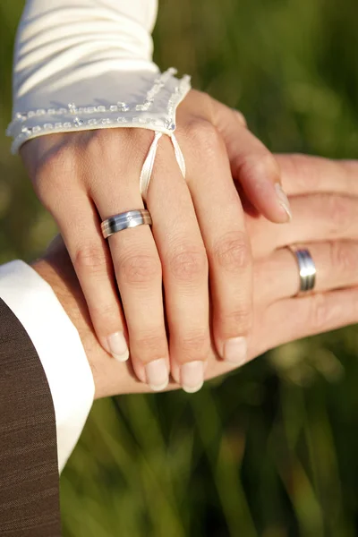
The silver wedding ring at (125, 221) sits 34.7 cm from the camera.
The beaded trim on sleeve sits 36.9 cm from the camera.
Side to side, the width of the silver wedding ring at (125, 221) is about 0.6 cm.
